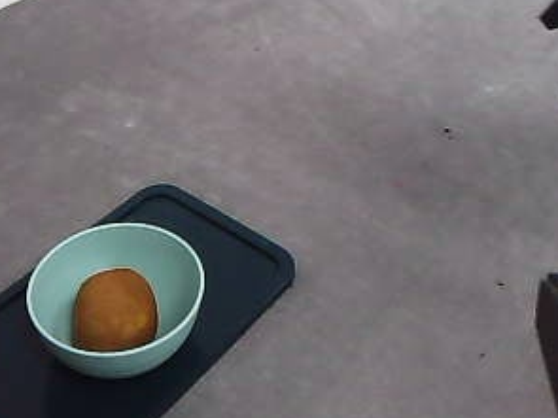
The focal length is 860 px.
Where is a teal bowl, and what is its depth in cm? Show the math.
Location: (161, 256)
Endpoints: (27, 300), (199, 300)
Apparent size = 199 - 27 = 172 px
Actual size ≈ 11.9 cm
Distance from the camera = focal length * actual size / apparent size = 860 * 11.9 / 172 = 59.5 cm
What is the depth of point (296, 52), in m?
0.947
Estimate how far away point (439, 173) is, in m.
0.786
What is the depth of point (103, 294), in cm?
59.6
